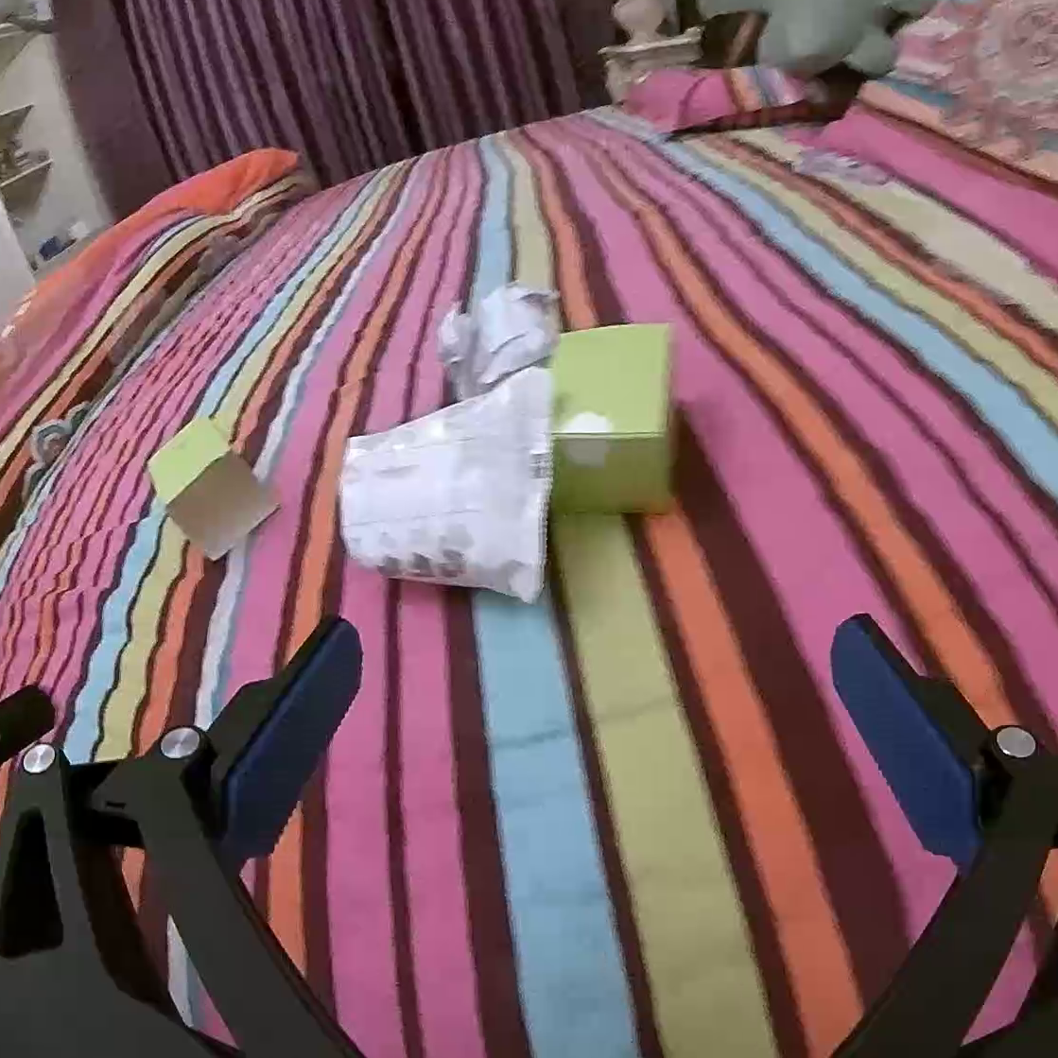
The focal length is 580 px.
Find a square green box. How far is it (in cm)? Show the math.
Position in the image: (613, 429)
Opposite edges: (551, 421), (672, 418)
Apparent size = sqrt((672 - 551)**2 + (421 - 418)**2) = 121 px
Actual size ~ 4.8 cm
Distance from the camera = focal length * actual size / apparent size = 580 * 4.8 / 121 = 23.0 cm
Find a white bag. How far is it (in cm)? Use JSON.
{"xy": [450, 505], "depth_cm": 22.0}
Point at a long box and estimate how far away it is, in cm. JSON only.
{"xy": [209, 486], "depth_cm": 27.0}
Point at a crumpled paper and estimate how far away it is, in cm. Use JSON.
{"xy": [497, 335], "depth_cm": 28.8}
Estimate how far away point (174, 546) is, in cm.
30.0
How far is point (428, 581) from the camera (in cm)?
22.8
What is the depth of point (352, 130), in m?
2.194
